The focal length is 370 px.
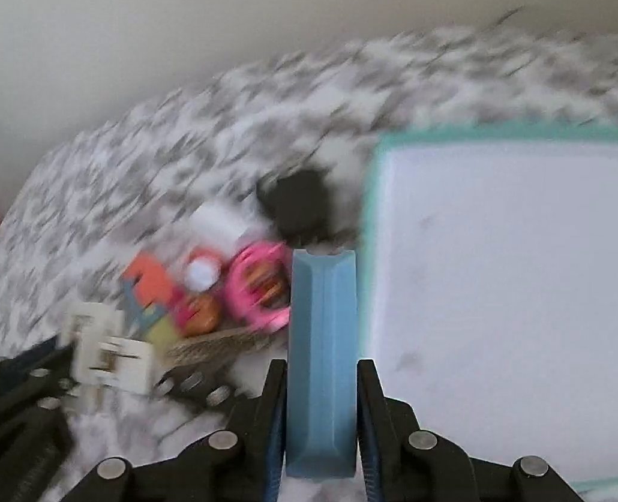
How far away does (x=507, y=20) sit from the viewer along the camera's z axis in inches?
14.72

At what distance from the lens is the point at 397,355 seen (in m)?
0.207

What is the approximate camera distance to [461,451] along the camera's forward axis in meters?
0.068

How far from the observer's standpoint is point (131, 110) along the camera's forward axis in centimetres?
60.2

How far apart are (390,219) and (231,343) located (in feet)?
0.455

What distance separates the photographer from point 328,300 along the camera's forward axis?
0.099 m

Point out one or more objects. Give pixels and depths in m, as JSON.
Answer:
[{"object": "blue slab", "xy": [321, 355], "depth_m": 0.094}]

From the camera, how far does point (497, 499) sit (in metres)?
0.057

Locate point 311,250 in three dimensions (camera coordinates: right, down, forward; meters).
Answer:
(0.002, 0.000, 0.272)

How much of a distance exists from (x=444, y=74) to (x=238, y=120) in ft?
0.773

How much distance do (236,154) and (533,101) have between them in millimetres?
302

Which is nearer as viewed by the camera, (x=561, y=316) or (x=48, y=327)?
(x=561, y=316)

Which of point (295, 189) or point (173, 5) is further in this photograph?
point (173, 5)

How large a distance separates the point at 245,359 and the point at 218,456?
180 millimetres

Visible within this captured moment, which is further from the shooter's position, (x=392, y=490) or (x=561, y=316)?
(x=561, y=316)

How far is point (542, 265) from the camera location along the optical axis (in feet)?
0.654

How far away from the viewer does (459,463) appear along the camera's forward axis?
6.4cm

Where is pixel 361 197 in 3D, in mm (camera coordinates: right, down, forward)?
(41, -42, 284)
